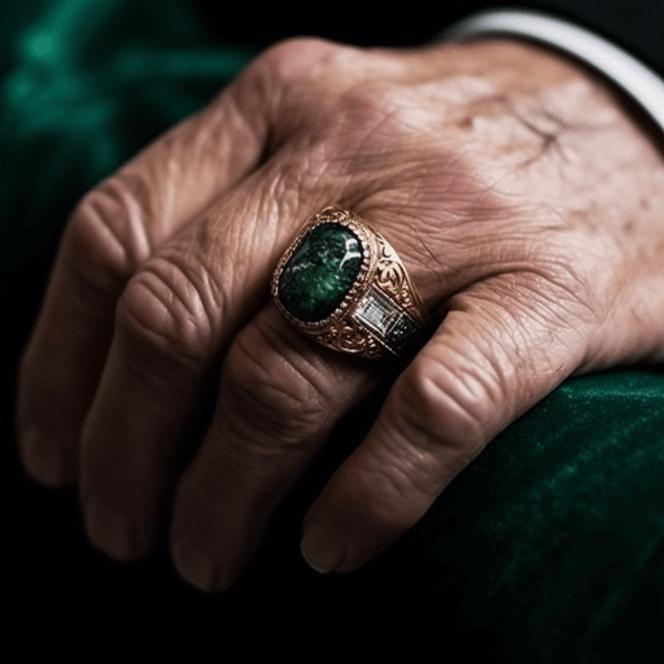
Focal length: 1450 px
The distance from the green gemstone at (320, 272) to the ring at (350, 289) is 0.005m.
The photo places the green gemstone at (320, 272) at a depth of 0.220m.
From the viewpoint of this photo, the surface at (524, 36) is 0.286m away.
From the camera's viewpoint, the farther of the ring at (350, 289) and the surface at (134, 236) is the surface at (134, 236).
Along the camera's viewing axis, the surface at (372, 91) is 0.251m out.
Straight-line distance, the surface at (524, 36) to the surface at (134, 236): 0.090m.
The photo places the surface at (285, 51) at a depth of 0.270m.
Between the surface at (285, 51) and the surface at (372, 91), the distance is 0.027m.
